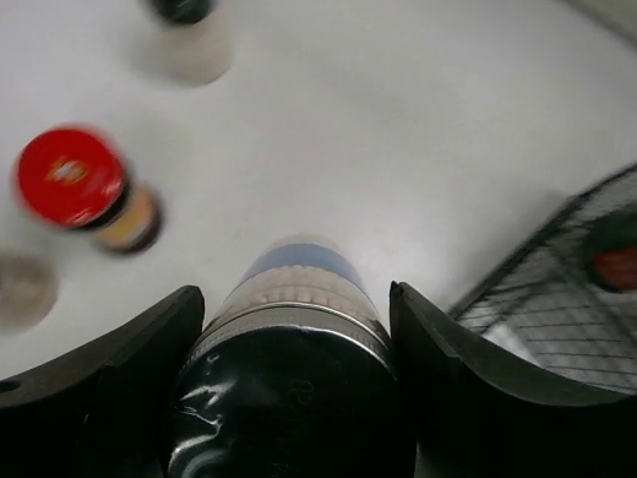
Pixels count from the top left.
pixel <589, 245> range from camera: 38.8 centimetres
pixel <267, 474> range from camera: 9.5 centimetres
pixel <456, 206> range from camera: 45.4 centimetres
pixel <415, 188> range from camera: 45.4 centimetres
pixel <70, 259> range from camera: 41.3 centimetres
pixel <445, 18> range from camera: 49.4 centimetres
